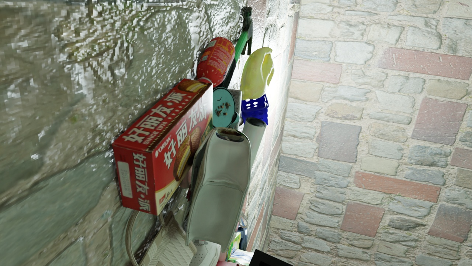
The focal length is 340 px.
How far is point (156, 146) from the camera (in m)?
0.52
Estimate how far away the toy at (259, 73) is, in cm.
96.1
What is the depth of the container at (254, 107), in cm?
107.9
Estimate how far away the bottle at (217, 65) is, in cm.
68.0
